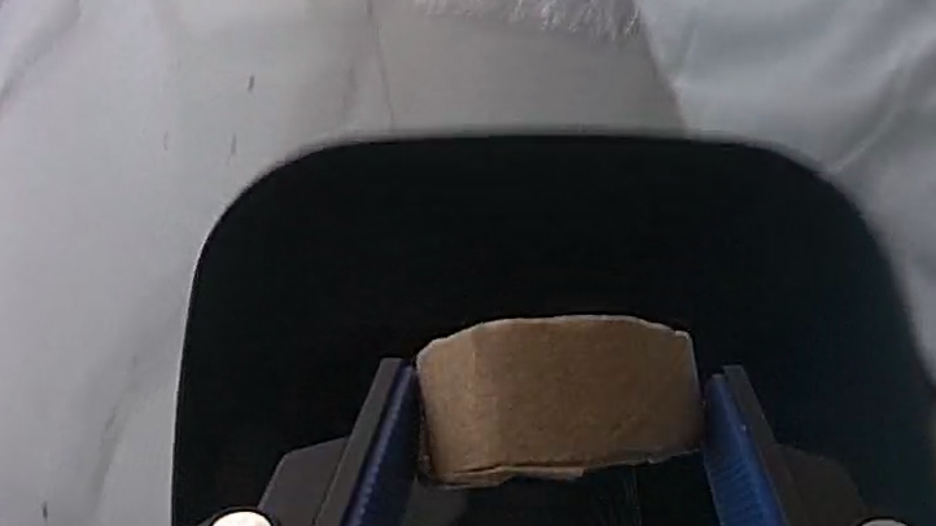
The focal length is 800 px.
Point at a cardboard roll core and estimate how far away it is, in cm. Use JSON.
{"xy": [559, 399], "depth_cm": 9.8}
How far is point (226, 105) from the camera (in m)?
0.550
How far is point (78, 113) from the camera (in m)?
0.523
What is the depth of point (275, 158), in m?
0.538
